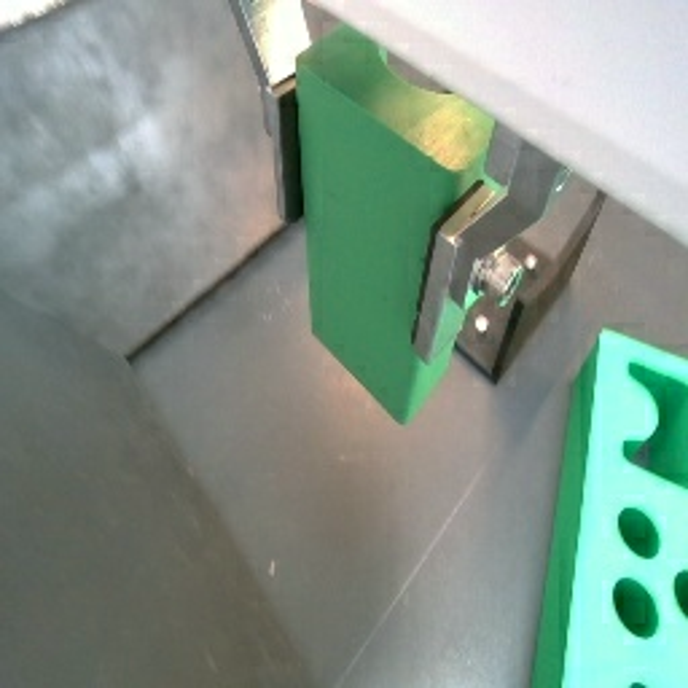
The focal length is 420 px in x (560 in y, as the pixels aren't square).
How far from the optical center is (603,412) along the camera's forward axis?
10.32 inches

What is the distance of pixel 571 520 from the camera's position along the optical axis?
0.816 ft

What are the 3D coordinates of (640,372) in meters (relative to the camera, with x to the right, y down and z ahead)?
(0.206, 0.013, 0.282)

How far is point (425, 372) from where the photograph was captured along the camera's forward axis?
0.585ft

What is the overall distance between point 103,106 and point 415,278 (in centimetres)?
32.5

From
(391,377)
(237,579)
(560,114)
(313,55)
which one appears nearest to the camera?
(560,114)

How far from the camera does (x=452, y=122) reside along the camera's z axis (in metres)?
0.126

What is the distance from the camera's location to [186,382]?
0.345 m

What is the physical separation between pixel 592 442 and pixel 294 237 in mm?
285

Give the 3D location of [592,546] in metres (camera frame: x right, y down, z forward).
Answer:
(0.139, 0.081, 0.226)

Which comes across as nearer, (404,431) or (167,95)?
(404,431)

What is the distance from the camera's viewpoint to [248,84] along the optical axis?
0.399 meters

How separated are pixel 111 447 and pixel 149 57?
10.01 inches

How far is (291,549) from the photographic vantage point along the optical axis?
281 mm

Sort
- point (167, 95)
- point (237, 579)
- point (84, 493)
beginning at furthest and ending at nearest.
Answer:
point (167, 95), point (237, 579), point (84, 493)

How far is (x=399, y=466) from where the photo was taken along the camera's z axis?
30.5cm

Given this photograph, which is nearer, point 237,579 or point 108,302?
point 237,579

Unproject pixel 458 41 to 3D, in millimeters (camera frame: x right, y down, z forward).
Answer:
(21, -39, 70)

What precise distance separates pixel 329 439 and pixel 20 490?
0.617 ft

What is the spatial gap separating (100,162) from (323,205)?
0.271 meters

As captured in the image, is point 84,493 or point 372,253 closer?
point 372,253

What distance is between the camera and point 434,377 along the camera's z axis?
191 mm

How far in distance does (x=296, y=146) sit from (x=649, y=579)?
239mm
